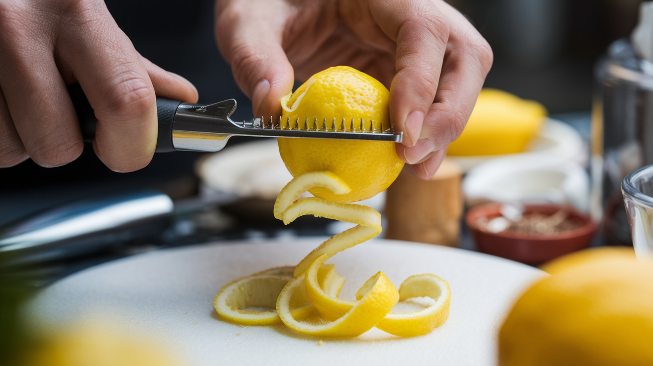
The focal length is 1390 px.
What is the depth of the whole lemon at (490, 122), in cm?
100.4
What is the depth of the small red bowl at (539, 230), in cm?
73.6
